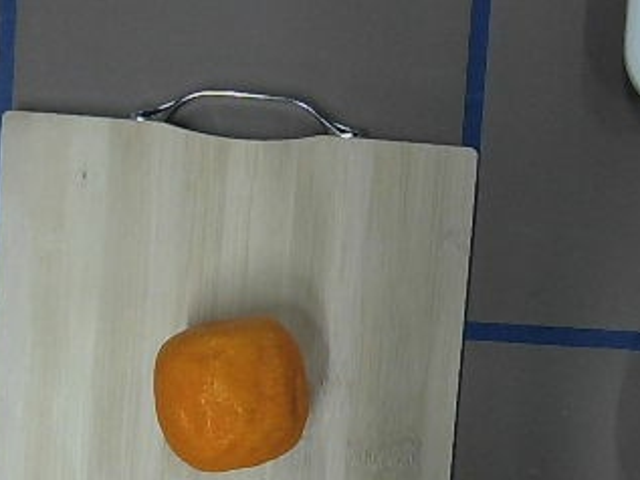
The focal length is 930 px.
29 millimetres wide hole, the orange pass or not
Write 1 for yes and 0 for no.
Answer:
0
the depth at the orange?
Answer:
That's 416 millimetres.
